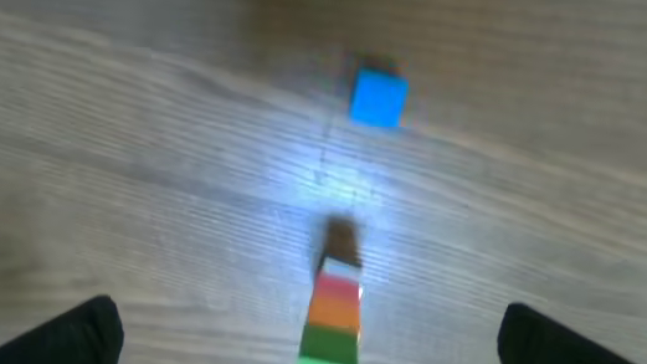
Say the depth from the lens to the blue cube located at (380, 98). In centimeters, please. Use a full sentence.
The camera sees the blue cube located at (380, 98) at a depth of 21.6 cm.

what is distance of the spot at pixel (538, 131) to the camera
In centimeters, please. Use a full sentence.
The spot at pixel (538, 131) is at a depth of 24.0 cm.

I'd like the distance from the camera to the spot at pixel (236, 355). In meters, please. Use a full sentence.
The camera is separated from the spot at pixel (236, 355) by 0.292 m.

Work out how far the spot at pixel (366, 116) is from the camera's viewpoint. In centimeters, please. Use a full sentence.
The spot at pixel (366, 116) has a depth from the camera of 21.9 cm.

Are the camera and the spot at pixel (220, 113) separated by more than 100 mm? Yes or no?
yes

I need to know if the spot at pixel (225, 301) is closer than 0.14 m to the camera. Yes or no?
no

